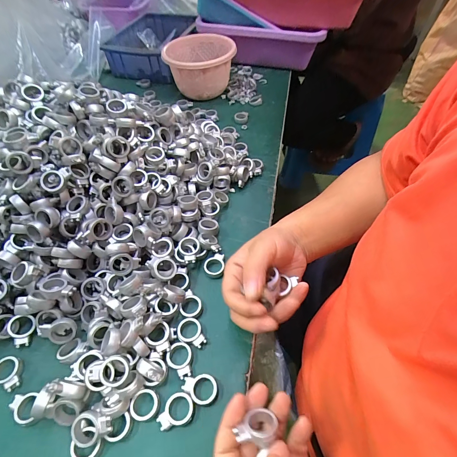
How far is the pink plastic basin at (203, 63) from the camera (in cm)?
57.3
